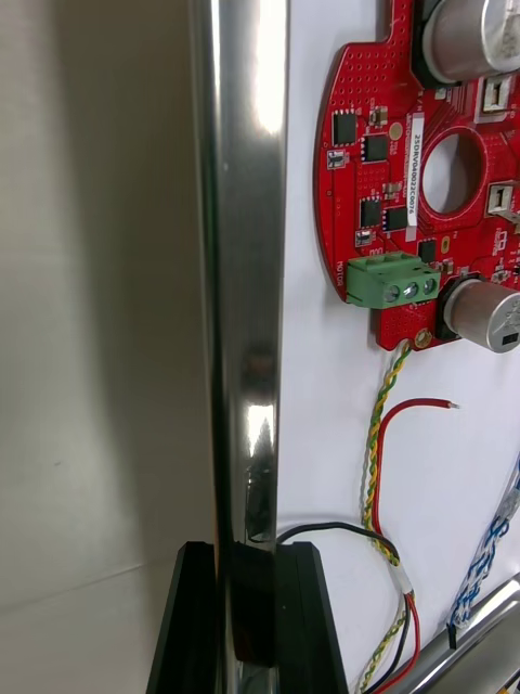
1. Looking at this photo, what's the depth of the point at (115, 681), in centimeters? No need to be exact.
Its depth is about 14 cm.
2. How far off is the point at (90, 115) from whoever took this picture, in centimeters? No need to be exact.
I'd estimate 8 cm.
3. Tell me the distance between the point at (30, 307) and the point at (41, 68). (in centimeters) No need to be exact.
~5 cm
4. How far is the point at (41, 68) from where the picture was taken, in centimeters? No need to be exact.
About 8 cm.
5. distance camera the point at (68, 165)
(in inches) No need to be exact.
I'd say 3 in.
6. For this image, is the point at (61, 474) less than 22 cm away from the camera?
Yes.
